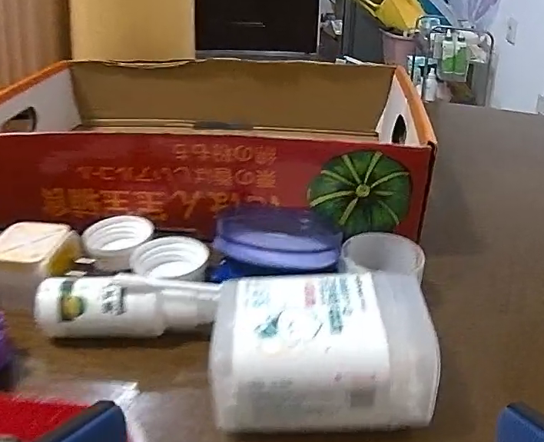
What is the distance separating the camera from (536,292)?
308mm

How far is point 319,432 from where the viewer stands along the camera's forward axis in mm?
216

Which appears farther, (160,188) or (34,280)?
(160,188)

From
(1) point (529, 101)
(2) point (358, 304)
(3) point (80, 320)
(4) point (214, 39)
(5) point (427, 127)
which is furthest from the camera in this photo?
(4) point (214, 39)

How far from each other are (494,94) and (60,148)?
191.6 cm

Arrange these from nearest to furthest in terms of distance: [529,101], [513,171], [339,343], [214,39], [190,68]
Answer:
1. [339,343]
2. [513,171]
3. [190,68]
4. [529,101]
5. [214,39]

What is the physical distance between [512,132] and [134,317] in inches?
19.34

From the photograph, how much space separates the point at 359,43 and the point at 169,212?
294.6 cm

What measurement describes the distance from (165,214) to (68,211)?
0.218ft

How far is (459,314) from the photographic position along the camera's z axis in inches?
11.38

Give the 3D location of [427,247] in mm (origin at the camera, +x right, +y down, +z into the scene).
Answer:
(98, 16, 353)

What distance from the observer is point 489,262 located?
1.110ft

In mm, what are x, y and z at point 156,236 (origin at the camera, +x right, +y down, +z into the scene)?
(-71, 9, 349)

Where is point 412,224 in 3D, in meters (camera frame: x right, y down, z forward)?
(0.082, 0.002, 0.329)

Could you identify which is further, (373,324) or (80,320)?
(80,320)

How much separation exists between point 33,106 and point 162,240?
0.803 feet

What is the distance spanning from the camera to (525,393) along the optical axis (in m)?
0.23

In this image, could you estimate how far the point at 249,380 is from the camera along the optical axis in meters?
0.20

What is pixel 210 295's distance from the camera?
0.26 meters

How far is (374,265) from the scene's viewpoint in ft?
1.00

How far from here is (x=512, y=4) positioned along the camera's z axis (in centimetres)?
176.0

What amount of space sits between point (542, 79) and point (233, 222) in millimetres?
1484
